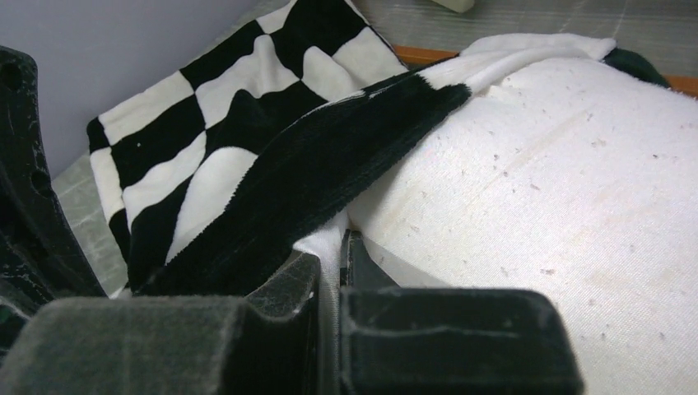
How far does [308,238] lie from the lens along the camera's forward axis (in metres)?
0.13

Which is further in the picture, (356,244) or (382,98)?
(382,98)

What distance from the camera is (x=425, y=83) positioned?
0.17m

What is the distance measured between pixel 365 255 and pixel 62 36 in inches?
23.41

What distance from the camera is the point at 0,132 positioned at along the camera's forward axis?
0.10 metres

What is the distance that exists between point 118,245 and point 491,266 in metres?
0.42

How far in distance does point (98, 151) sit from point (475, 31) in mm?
542

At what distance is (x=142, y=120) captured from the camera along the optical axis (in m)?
0.53

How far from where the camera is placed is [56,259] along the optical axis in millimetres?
101

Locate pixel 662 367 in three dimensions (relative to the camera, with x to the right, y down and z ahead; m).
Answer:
(0.082, 0.046, 0.094)

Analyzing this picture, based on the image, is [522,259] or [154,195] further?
[154,195]

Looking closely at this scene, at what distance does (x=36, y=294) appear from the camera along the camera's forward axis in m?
0.09

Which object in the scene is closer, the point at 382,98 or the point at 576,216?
the point at 576,216

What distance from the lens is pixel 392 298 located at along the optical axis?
35 mm

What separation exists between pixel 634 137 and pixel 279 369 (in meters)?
0.15

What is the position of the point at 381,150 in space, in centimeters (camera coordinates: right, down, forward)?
(1.0, -1.8, 14.2)

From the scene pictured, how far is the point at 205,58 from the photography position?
56.3cm
